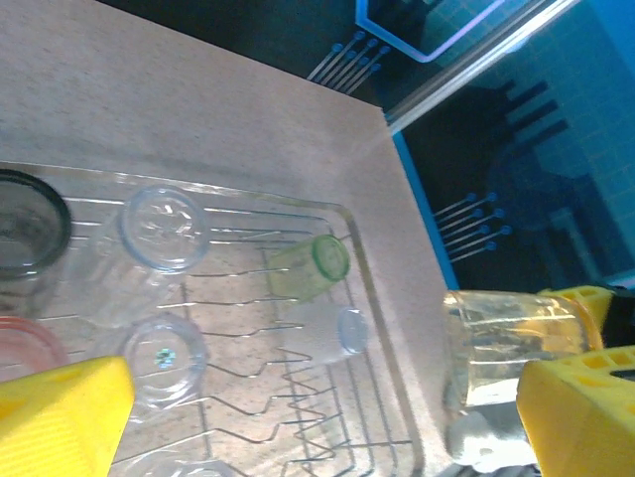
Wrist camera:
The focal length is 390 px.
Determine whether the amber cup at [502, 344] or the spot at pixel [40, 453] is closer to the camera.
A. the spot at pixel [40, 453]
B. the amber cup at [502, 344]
A

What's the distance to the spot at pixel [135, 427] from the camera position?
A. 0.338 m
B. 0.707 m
A

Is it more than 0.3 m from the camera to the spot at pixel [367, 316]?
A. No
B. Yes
B

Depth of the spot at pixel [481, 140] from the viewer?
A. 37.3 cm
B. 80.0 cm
B

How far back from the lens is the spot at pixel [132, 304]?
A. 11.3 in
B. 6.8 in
A

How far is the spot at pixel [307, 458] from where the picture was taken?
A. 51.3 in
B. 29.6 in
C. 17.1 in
C

